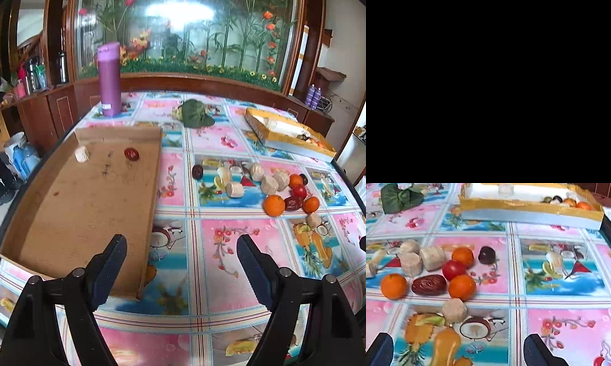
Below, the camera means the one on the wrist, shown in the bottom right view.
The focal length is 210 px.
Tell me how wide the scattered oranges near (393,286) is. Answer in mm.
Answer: It measures about 37 millimeters.
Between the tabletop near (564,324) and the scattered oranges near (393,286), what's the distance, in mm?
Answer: About 212 millimeters.
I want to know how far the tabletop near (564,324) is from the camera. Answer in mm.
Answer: Maybe 216 millimeters.
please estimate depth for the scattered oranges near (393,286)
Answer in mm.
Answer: Roughly 258 millimeters.
